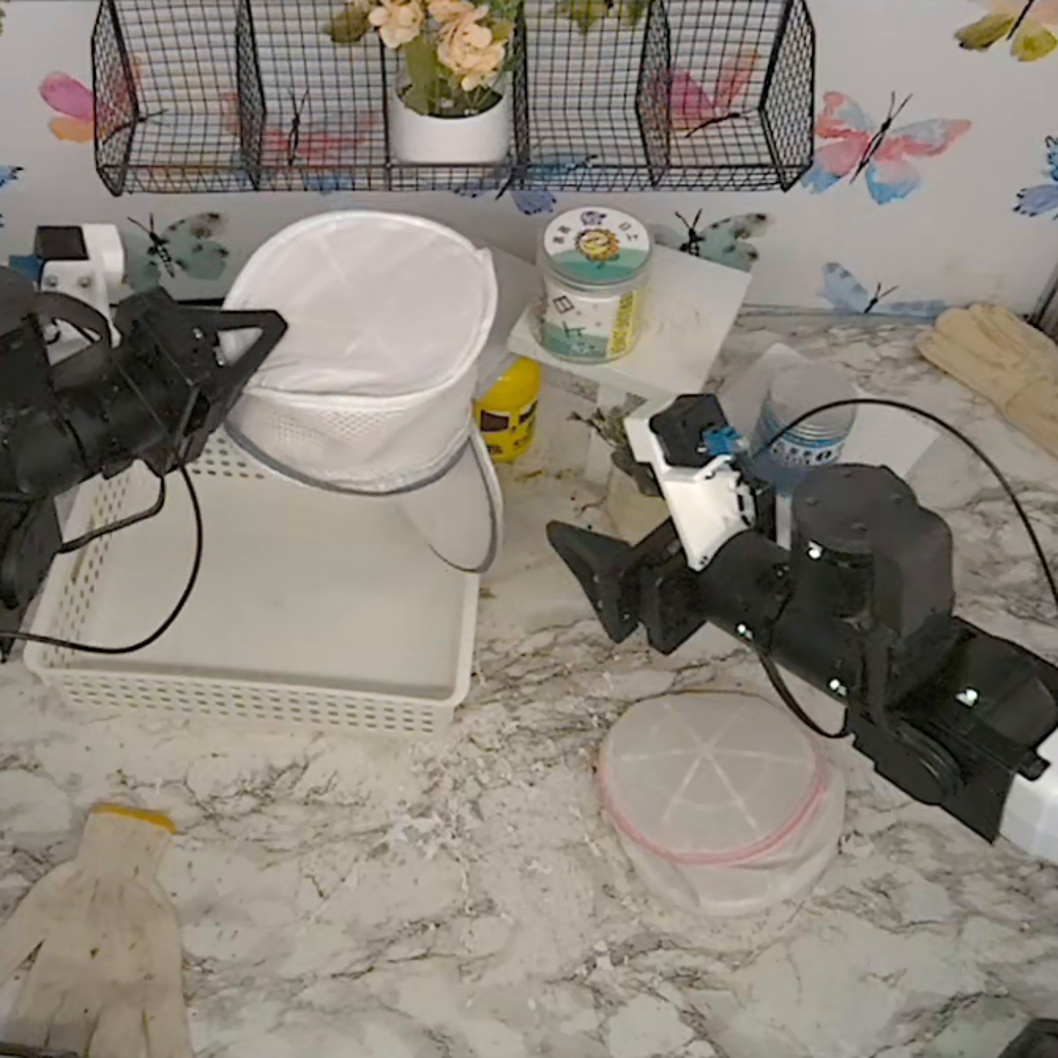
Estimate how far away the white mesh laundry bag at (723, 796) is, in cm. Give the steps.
Endpoints: (634, 708), (812, 885)
True span ≈ 17.9 cm
Span in the image = √((812 − 634)² + (885 − 708)²) = 251 px
Focal length ≈ 1190 px
Depth = focal length × true span / span in the image = 1190 × 17.9 / 251 = 84.9 cm
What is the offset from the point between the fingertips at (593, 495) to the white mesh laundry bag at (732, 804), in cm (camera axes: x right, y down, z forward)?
11.4, 22.5, 10.6
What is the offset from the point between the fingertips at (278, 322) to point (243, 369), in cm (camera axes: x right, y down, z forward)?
-1.4, 3.1, -4.6
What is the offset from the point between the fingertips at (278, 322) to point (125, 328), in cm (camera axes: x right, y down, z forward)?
-7.2, 1.1, -7.6
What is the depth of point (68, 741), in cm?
94.8
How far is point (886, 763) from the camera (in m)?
0.563
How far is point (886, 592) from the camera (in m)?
0.545
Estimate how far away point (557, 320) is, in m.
0.862
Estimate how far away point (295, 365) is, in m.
0.701
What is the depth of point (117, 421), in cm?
61.7
